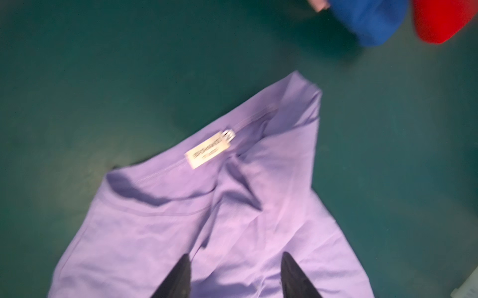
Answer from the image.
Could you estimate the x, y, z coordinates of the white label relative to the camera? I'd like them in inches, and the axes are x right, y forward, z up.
(-0.8, 6.4, 0.5)

